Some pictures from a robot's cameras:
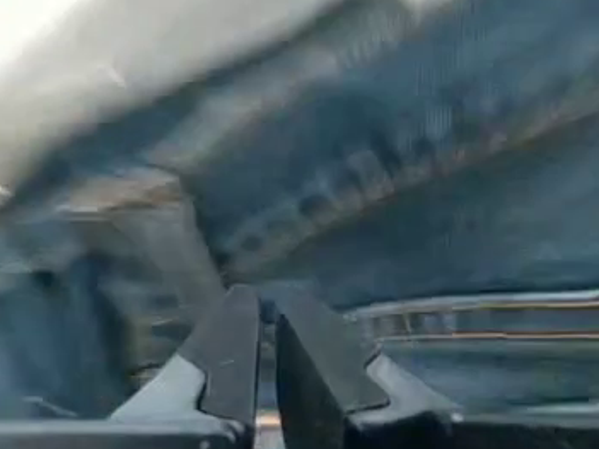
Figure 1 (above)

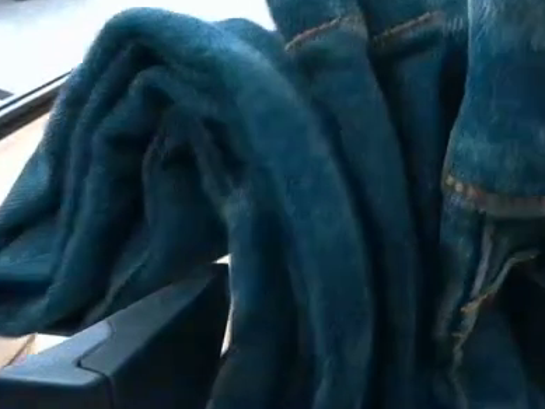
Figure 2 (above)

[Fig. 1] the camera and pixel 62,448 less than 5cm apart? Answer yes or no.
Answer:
yes
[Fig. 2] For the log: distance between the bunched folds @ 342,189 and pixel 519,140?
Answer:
The straight-line distance between the bunched folds @ 342,189 and pixel 519,140 is 3.3cm.
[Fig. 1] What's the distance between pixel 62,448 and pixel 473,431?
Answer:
distance from pixel 62,448 to pixel 473,431 is roughly 2.8cm
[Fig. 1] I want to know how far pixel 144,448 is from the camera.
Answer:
Along the camera's viewing axis, pixel 144,448 is 3.3cm out.
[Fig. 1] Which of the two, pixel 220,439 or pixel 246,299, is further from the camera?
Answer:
Comparing pixel 220,439 with pixel 246,299, the object at greater depth is pixel 246,299.
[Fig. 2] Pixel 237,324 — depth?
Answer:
The camera sees pixel 237,324 at a depth of 9.0cm.
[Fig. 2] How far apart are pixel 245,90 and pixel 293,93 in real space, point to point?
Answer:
As the crow flies, pixel 245,90 to pixel 293,93 is 0.9cm.
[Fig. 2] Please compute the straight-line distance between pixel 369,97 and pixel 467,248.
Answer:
Taking depth into account, pixel 369,97 and pixel 467,248 are 3.5cm apart.
